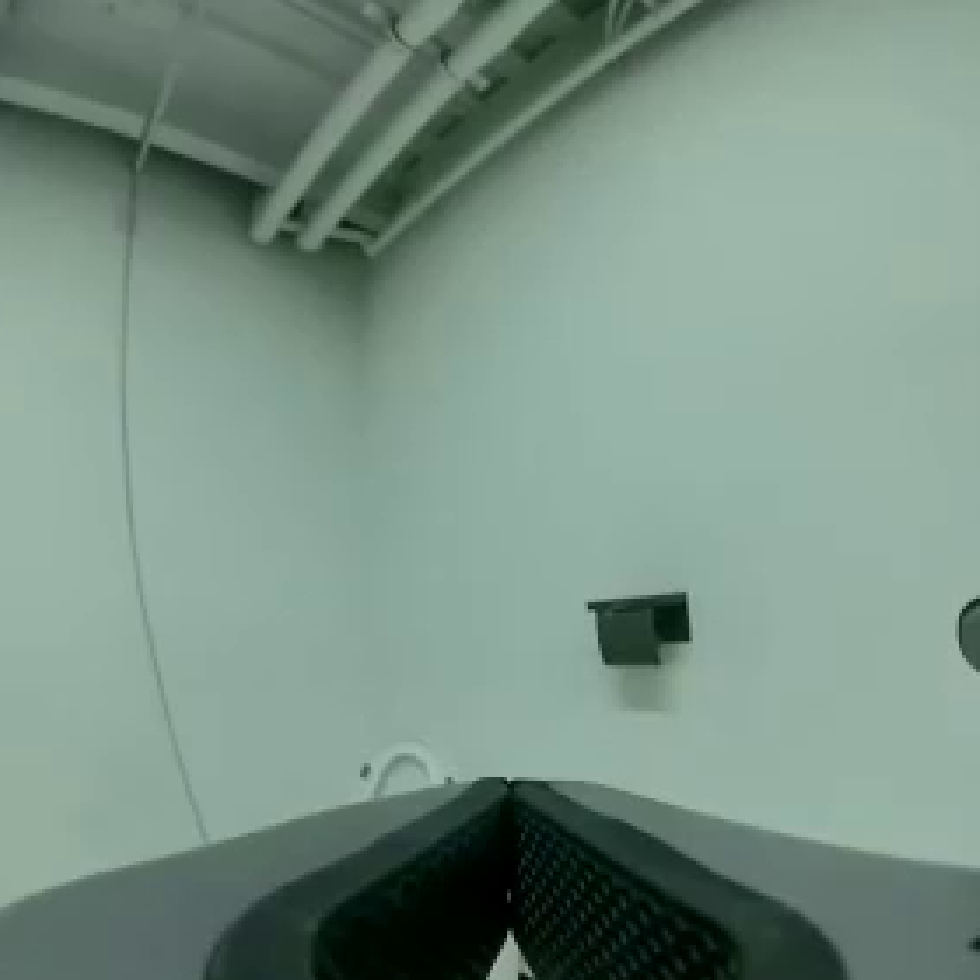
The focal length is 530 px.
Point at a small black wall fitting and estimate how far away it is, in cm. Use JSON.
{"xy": [638, 624], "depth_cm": 100.3}
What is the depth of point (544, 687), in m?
1.275
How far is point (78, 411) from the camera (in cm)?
130.5
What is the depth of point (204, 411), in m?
1.587
